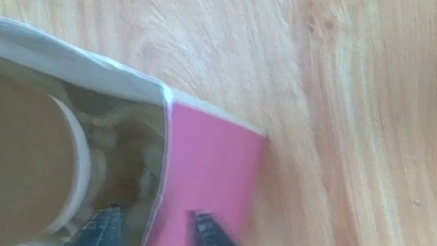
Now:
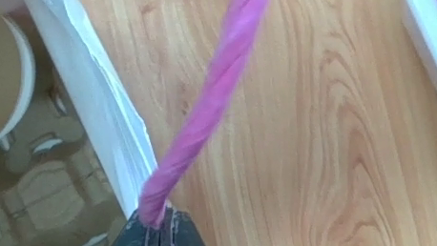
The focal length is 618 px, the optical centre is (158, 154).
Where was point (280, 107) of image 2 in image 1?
[418, 21]
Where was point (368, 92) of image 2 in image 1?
out of view
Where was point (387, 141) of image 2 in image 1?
out of view
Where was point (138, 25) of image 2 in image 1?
out of view
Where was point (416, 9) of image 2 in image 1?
out of view
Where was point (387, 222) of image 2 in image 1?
out of view
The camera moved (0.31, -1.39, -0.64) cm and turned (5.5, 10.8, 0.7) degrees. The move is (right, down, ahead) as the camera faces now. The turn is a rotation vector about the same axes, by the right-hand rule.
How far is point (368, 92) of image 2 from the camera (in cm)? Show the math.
Match in image 1: out of view, so can't triangulate
Depth ~ 41.1 cm
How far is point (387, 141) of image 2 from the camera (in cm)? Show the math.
Match in image 1: out of view, so can't triangulate
Depth ~ 40.7 cm
